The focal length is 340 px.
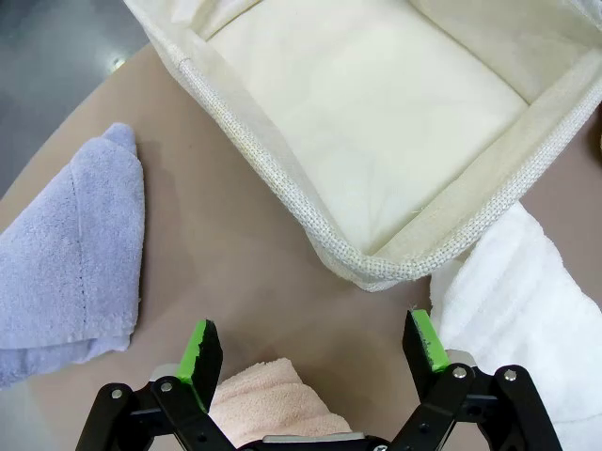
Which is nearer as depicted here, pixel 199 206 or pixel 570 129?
pixel 570 129

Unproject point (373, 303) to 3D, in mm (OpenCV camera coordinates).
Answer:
(53, 53, 236)

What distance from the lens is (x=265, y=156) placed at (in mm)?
119

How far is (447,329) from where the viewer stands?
0.165 meters

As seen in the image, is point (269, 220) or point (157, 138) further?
point (157, 138)

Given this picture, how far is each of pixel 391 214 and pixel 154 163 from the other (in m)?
0.201

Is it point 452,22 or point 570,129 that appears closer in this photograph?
point 570,129

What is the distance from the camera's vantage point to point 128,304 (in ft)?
0.778

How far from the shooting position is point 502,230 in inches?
6.43

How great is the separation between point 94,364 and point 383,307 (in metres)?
0.267

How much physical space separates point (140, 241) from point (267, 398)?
6.27 inches

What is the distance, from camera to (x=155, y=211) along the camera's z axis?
0.889ft

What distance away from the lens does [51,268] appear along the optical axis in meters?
0.183

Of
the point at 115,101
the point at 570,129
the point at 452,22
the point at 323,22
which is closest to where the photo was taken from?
the point at 570,129

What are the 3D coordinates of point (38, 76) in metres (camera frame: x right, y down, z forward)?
(-1.634, -0.955, 1.520)

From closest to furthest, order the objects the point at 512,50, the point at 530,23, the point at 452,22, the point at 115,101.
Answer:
the point at 530,23
the point at 512,50
the point at 452,22
the point at 115,101

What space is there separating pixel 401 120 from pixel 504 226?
11.6cm

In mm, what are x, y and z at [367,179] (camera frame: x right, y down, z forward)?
(48, -35, 239)

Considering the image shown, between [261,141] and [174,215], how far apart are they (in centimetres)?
17.0

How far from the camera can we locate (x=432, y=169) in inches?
9.16

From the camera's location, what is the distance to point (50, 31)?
1.573 meters

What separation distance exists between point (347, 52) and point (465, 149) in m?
0.124

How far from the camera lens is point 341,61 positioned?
254 mm
